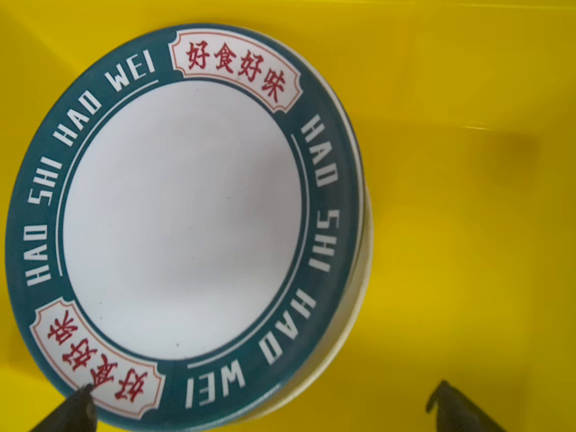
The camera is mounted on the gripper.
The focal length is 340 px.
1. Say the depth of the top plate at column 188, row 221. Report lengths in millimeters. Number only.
177
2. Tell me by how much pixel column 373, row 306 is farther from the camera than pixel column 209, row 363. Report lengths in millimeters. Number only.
62
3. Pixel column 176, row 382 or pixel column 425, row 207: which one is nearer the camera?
pixel column 176, row 382
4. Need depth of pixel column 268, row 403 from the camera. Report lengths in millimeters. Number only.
145
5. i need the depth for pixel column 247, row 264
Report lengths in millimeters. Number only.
167
